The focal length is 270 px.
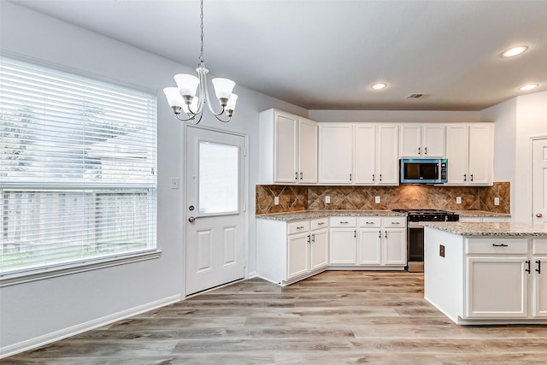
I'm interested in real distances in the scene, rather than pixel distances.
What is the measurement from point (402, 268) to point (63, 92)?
14.9ft

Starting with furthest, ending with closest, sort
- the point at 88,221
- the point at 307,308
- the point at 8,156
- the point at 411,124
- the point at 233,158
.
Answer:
the point at 411,124 → the point at 233,158 → the point at 307,308 → the point at 88,221 → the point at 8,156

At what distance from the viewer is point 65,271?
2.12 meters

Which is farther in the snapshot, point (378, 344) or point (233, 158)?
point (233, 158)

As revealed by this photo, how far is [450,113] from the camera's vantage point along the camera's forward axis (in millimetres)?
4551

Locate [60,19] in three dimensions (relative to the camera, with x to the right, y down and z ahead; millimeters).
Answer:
(-1685, -1290, 2104)

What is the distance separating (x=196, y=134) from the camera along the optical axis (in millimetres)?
3002

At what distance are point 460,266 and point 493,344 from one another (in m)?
0.60

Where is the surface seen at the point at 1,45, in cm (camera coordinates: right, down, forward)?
(-191, -96, 187)

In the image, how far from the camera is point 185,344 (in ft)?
6.86

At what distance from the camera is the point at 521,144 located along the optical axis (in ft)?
12.2

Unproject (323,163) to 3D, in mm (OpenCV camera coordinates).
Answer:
(791, -297, 4211)

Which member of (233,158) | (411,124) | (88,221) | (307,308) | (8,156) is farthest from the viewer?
(411,124)

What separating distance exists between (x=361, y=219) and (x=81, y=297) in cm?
341

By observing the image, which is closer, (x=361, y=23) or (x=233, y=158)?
(x=361, y=23)

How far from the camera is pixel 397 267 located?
3.97 metres

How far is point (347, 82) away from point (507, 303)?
9.05ft

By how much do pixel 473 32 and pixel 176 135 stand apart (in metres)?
2.86

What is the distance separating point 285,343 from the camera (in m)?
2.10

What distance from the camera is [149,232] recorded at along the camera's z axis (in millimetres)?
2660

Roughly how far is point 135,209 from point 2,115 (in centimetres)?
116

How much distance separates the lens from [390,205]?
4.55 m
